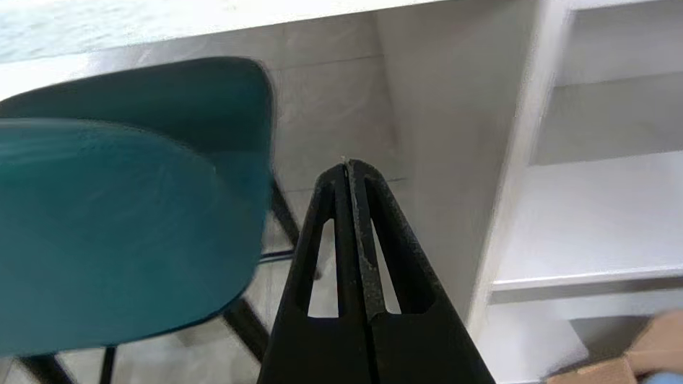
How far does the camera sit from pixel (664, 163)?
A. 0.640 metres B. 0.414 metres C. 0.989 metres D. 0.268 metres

A

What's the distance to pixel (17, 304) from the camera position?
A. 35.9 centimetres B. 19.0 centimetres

A

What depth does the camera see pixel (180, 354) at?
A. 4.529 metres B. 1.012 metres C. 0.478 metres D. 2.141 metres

B

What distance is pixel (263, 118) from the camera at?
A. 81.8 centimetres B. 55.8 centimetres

B

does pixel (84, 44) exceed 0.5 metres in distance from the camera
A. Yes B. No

B

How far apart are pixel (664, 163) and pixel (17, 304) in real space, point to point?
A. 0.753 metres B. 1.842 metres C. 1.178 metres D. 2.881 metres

A

